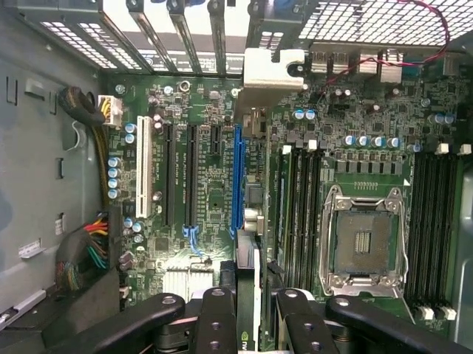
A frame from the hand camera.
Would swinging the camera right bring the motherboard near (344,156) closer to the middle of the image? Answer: yes
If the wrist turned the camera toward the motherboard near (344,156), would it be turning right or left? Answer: right
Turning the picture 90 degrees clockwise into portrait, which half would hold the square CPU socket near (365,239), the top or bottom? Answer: bottom
